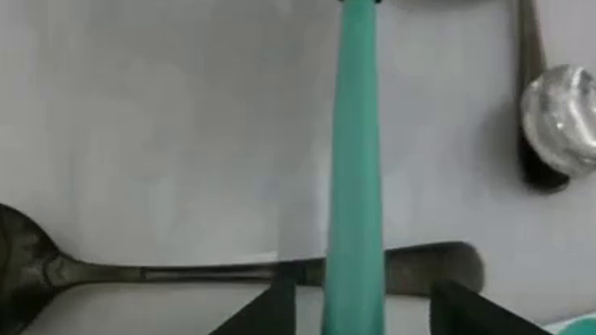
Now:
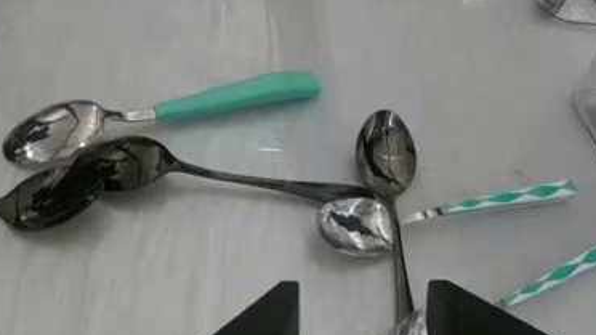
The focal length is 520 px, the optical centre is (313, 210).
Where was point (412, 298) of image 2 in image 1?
[543, 57]
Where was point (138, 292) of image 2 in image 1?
[134, 29]
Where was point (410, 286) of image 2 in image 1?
[537, 36]
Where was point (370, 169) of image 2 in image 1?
out of view
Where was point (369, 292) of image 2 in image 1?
[479, 44]
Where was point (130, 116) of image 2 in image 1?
out of view
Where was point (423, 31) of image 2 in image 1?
out of view
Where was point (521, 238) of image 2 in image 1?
out of view
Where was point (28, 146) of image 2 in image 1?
out of view
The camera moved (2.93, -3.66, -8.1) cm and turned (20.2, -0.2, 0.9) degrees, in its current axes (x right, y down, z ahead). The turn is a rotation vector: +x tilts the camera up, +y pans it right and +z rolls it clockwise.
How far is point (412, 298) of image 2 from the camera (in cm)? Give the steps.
Match in image 1: (543, 57)
Lens distortion: small
With the camera's turn undone = (543, 57) rotated by (-20.2, 0.2, -0.9) degrees = (535, 241)
Shift in x = 535 - 412 = 123 px
Pixels from centre = 535 - 313 = 222 px
Depth = (focal length × move right - pixels from centre × move ahead) / shift = (520 × 2.93 - 222 × (-8.1)) / 123 = (1523.6 - (-1798.2)) / 123 = 3321.8 / 123 = 27.0 cm
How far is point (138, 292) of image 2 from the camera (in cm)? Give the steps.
Match in image 1: (134, 29)
Lens distortion: small
With the camera's turn undone = (134, 29) rotated by (-20.2, 0.2, -0.9) degrees = (144, 222)
Shift in y = 222 - 292 = -70 px
Pixels from centre = 222 - 210 = 12 px
Depth = (focal length × move down - pixels from centre × move ahead) / shift = (520 × (-3.66) - 12 × (-8.1)) / (-70) = (-1903.2 - (-97.2)) / (-70) = -1806 / (-70) = 25.8 cm
